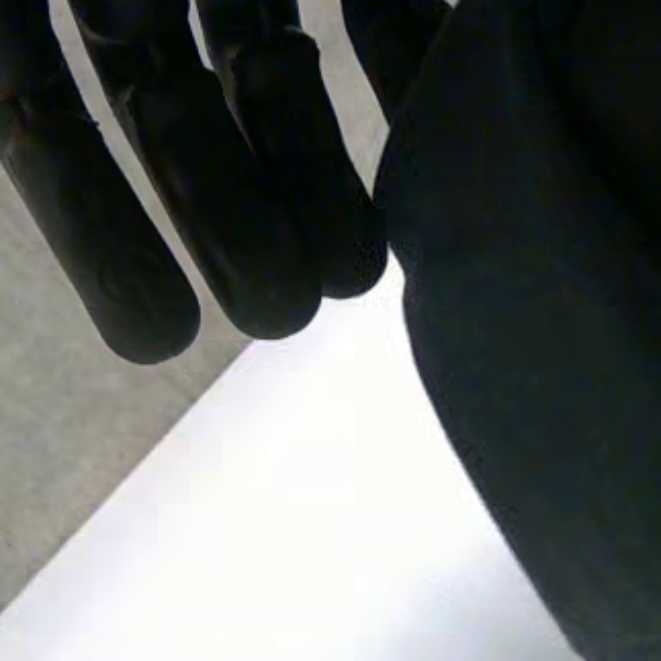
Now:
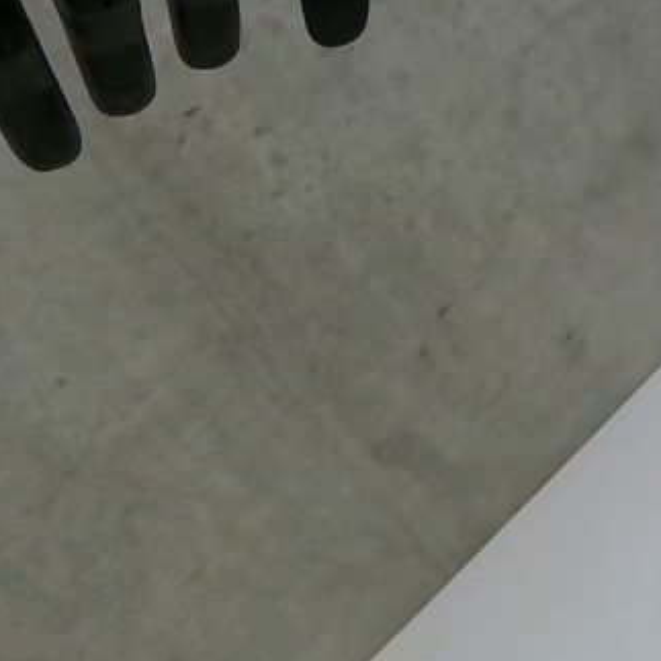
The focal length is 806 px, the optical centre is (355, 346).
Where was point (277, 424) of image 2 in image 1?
[21, 269]
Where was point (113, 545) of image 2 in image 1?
out of view
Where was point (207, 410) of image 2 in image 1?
out of view
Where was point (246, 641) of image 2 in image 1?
[8, 469]
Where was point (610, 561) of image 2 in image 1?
[318, 360]
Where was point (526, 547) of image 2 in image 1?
[258, 363]
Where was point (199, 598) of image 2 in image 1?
out of view
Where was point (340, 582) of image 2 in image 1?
[95, 410]
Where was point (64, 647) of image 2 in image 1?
out of view
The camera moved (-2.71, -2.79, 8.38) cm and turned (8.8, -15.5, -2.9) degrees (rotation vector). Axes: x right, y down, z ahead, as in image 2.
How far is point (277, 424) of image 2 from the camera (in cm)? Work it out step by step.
Same point in image 1: (21, 269)
Lens distortion: small
Corrected for the turn = (21, 269) rotated by (-8.8, 15.5, 2.9) degrees = (258, 384)
Parallax in y = 384 - 424 = -40 px
Pixels from centre = 384 - 346 = 38 px
Depth = (focal length · move down - pixels from centre · move ahead) / parallax = (806 · (-2.79) - 38 · 8.38) / (-40) = (-2248.74 - 318.44) / (-40) = -2567.18 / (-40) = 64.2 cm
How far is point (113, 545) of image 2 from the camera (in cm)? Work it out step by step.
Same point in image 1: out of view, so can't triangulate
Depth ≈ 59.5 cm
